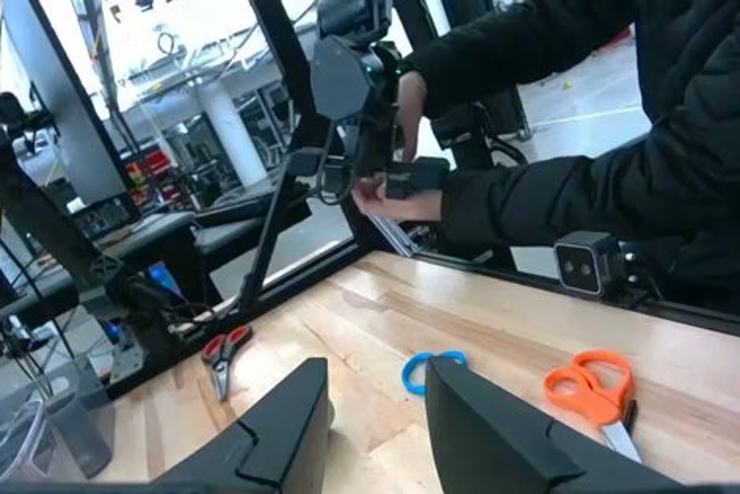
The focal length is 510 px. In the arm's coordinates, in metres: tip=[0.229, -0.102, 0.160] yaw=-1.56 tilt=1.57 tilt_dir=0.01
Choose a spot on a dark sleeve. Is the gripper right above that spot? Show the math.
Dark sleeve: pixel (632, 198)
Where the gripper would land: below the image
Offset right in the image: about 0.197 m
Offset up in the image: about 0.297 m
Image right, in the arm's axes = (cos(yaw), sin(yaw)) = (cos(-1.56), sin(-1.56)) = (0.011, -1.000)
Image up, in the arm's axes = (-sin(yaw), cos(yaw)) = (1.000, 0.011)
Move = offset right * image right + offset up * image up = 0.197 * (0.011, -1.000) + 0.297 * (1.000, 0.011) = (0.299, -0.194) m
Target = tip + move = (0.229, -0.102) + (0.299, -0.194) = (0.528, -0.296) m
Length of the move = sqrt(0.299^2 + (-0.194)^2) = 0.356 m
Lined up (within 0.02 m)? 0.356 >= 0.02, so no
